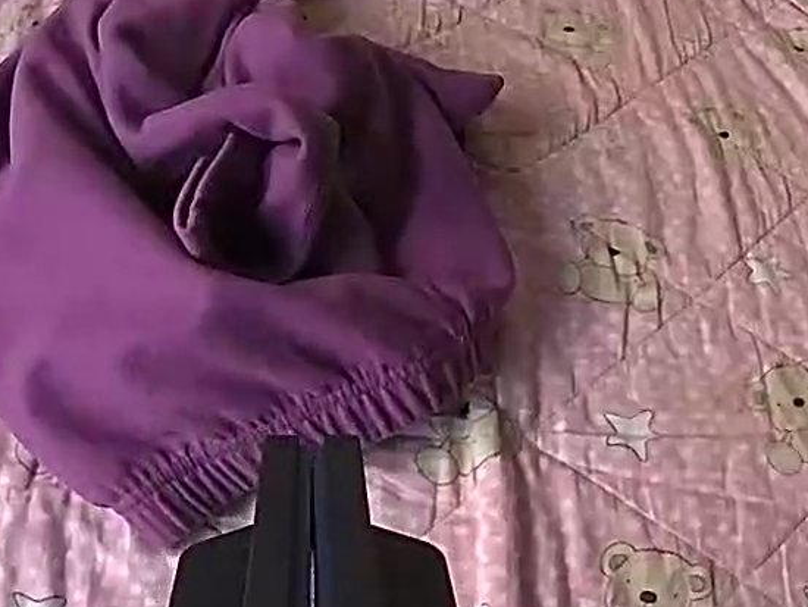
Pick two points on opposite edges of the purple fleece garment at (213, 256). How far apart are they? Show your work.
Physical size ≈ 23.3 cm
Edges: (75, 491), (344, 35)
Size in the image = √((344 − 75)² + (491 − 35)²) = 529 px
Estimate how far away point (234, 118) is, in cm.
37.2
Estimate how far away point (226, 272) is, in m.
0.342
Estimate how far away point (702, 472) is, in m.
0.362
